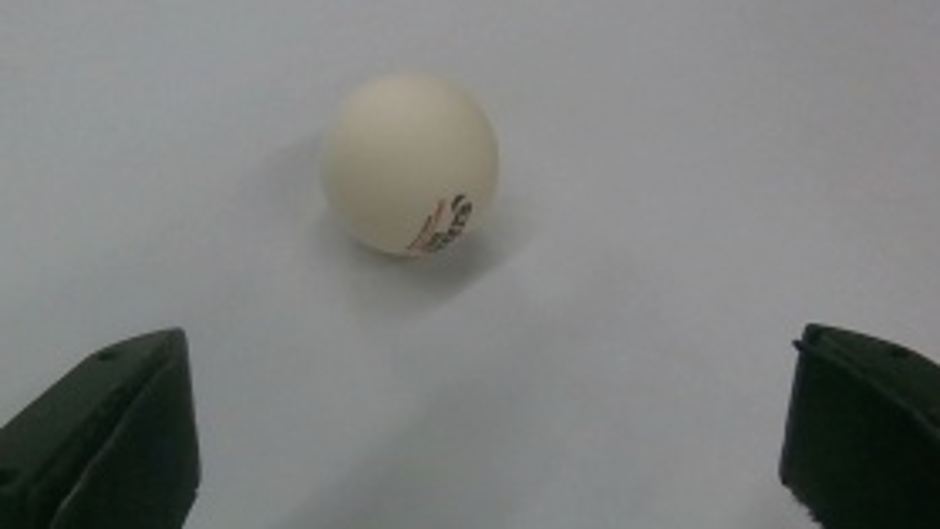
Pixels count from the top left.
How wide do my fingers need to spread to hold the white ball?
Best guess: 37 millimetres.

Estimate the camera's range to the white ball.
Looks like 149 millimetres.

